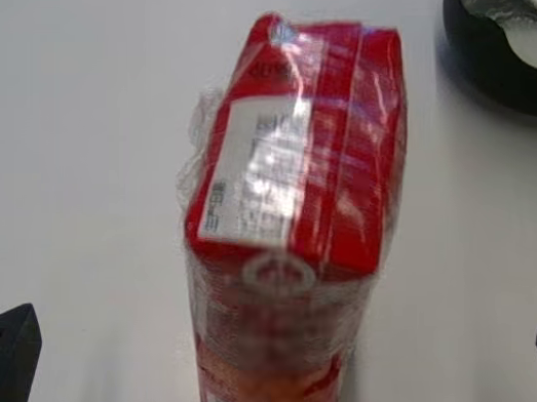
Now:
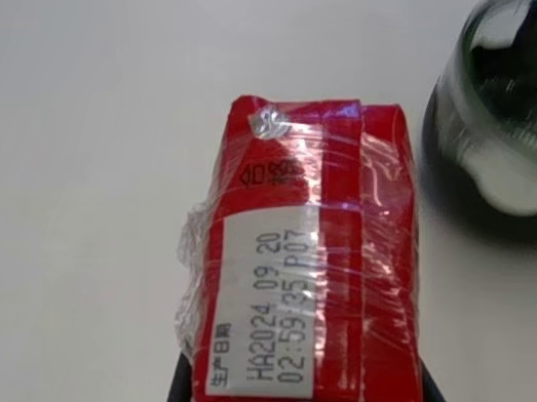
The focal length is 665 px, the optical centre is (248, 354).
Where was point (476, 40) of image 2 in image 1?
out of view
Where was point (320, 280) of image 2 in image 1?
moved
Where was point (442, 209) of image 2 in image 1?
[461, 86]
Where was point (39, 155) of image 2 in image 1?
[31, 35]
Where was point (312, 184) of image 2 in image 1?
moved
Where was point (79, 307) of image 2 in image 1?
[73, 186]
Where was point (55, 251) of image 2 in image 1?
[48, 131]
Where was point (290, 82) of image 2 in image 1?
out of view
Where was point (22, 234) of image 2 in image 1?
[11, 114]
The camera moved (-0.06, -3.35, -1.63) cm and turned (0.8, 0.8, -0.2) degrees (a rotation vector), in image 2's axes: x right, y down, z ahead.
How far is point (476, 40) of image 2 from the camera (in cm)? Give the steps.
Match in image 1: out of view, so can't triangulate
Estimated depth ≈ 20.7 cm
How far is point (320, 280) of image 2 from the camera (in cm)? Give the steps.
Match in image 1: it moved, so can't triangulate
Estimated depth ≈ 8.6 cm
